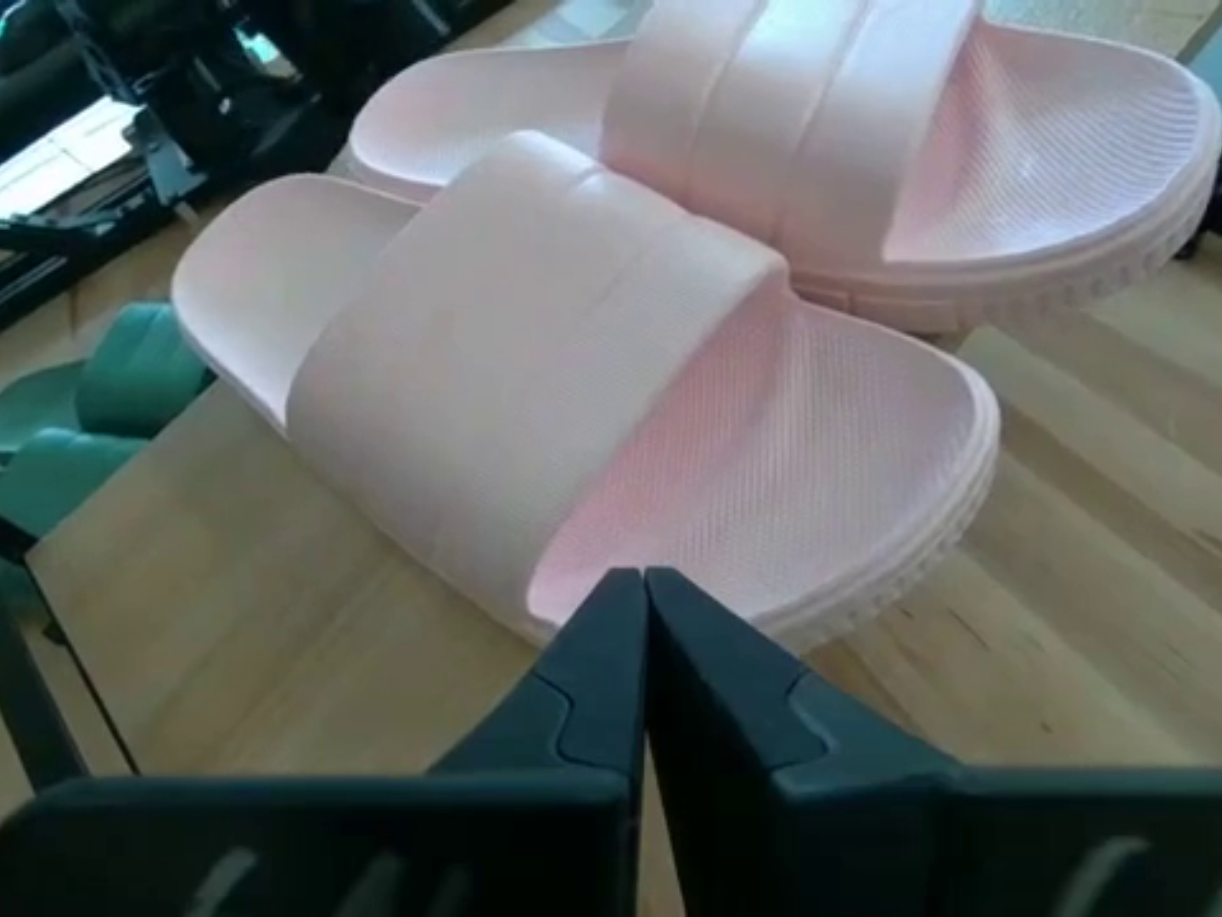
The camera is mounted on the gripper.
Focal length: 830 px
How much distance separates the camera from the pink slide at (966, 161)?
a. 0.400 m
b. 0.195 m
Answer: b
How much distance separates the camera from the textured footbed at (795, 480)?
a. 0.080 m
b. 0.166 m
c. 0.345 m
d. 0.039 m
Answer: b
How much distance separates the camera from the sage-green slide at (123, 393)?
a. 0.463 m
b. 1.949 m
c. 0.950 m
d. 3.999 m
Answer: a
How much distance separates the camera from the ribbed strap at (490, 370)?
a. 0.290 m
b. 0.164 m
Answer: b
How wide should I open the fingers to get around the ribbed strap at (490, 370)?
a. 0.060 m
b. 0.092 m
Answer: b
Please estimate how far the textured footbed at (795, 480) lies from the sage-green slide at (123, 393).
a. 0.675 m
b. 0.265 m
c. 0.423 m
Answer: c
